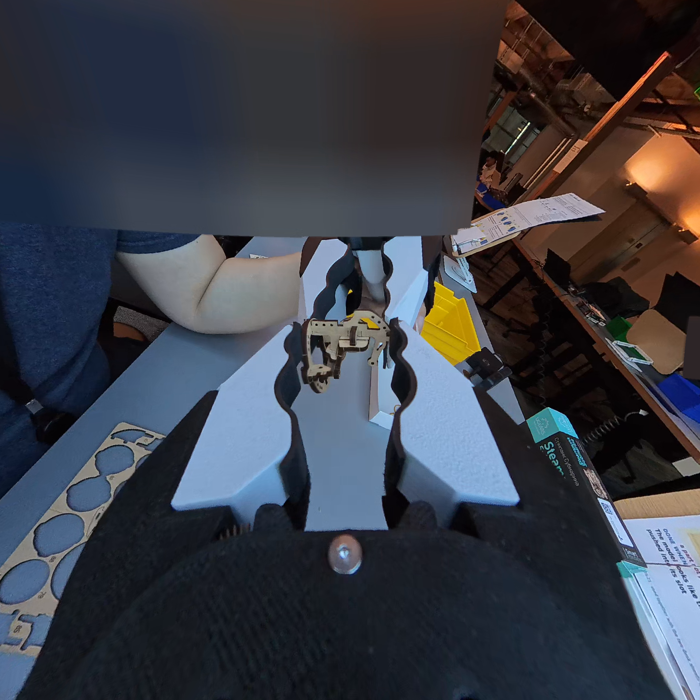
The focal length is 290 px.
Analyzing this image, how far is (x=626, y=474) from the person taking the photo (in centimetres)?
238.3

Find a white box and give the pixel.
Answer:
[378,397]

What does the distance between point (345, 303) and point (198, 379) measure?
10.06 inches

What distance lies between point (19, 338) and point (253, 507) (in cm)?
30.5

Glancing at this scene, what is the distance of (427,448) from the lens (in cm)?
7.3

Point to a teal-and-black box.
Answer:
(568, 473)

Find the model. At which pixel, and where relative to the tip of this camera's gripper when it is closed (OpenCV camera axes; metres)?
(340, 340), offset (-0.003, 0.009, -0.007)

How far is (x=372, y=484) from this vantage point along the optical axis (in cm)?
40.4

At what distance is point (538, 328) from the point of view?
2.745 m

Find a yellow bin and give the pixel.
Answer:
(450, 329)

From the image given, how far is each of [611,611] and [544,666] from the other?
1.8cm

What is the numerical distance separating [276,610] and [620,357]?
219.2cm

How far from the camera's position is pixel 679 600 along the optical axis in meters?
0.294

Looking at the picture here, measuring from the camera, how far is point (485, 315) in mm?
3175

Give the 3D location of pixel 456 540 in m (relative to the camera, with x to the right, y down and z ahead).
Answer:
(0.019, 0.034, 0.052)

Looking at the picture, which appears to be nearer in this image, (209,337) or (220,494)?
(220,494)

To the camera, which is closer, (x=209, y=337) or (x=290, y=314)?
(x=290, y=314)

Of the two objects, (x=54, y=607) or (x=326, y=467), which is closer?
(x=54, y=607)

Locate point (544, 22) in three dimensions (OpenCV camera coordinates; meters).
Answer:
(2.274, -3.827, 3.427)

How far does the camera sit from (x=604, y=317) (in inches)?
77.07

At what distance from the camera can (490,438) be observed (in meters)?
0.076
